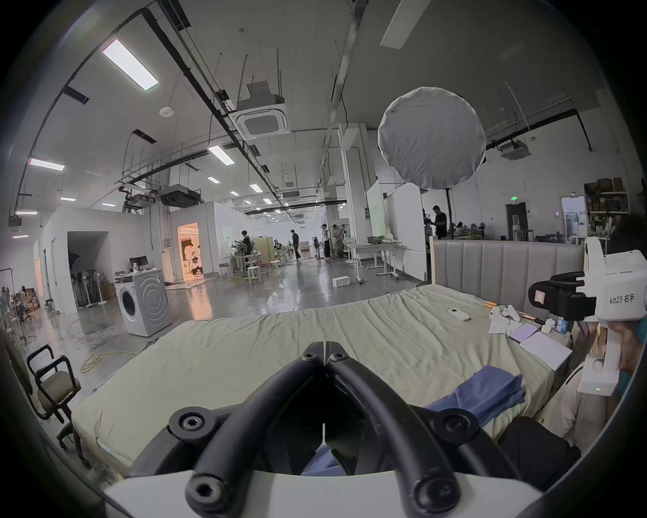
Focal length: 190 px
How far from the surface at (308, 108) is the surface at (230, 327)? Roughly is fine. roughly 6.5 m
What's the depth of the surface at (277, 333) in this frame? Roughly is fine. roughly 0.9 m
Find which of the surface at (230, 327) and the surface at (257, 155) lies farther from the camera. the surface at (257, 155)
which is nearer, the surface at (308, 108) or the surface at (247, 302) the surface at (247, 302)
Is the surface at (302, 244) located more distant from the camera compared to the surface at (481, 337)? yes
